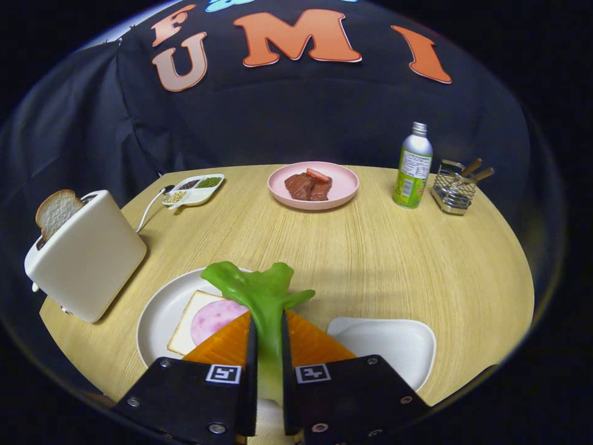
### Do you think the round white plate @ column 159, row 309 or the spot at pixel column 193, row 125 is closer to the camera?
The round white plate @ column 159, row 309

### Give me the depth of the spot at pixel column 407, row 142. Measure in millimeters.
Approximately 303 mm

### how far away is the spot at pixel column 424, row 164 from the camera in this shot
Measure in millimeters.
Approximately 298 mm

